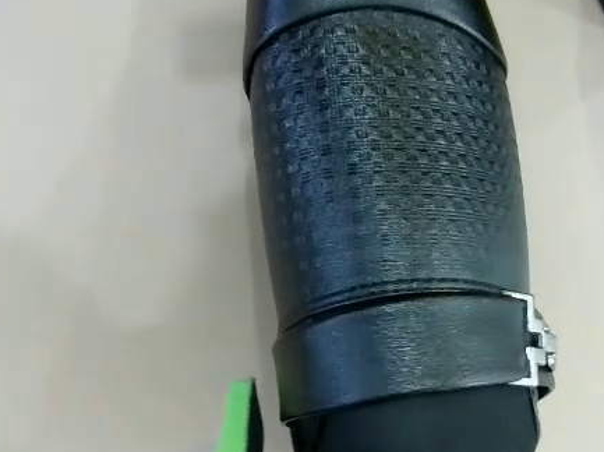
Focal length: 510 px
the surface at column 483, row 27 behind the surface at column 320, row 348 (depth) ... 2.4 centimetres
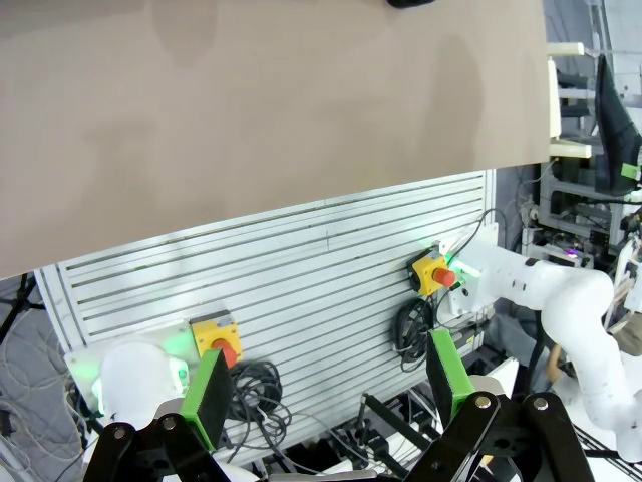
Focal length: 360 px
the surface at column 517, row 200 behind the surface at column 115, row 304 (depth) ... 173.9 centimetres
